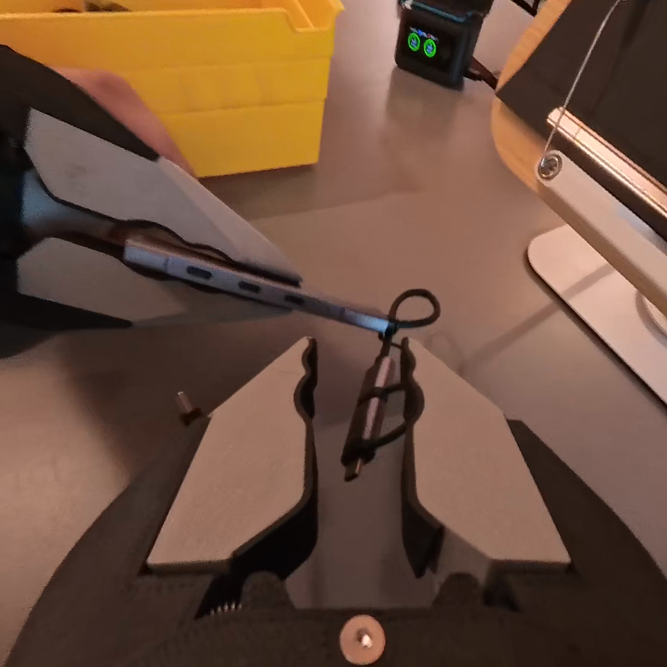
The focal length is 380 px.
Which is farther away in this picture, the white stand at pixel (644,341) or the surface at (87,144)?
A: the surface at (87,144)
B: the white stand at pixel (644,341)
Answer: B
What's the depth of the yellow bin at pixel (201,45) in this frame?
A: 52.3 cm
B: 24.3 cm
C: 112.6 cm
D: 242.2 cm
Answer: B
i need the depth for the surface at (338,102)
A: 24.7 cm
B: 39.9 cm
Answer: B
From where this photo was taken, how far away is the surface at (466,6)?
A: 73.0 cm
B: 41.5 cm
Answer: B
What depth does the camera see the surface at (628,153) at?
A: 40.8 cm
B: 89.4 cm
C: 18.7 cm
Answer: C
How far does the surface at (570,101) lie from the point of view of this shot?
A: 20.6 cm
B: 10.4 cm
Answer: A
distance from camera to the surface at (161,43)?
A: 23.8 cm
B: 35.6 cm
Answer: A
What's the depth to the surface at (183,25)?
A: 23.4 cm
B: 14.2 cm
Answer: A
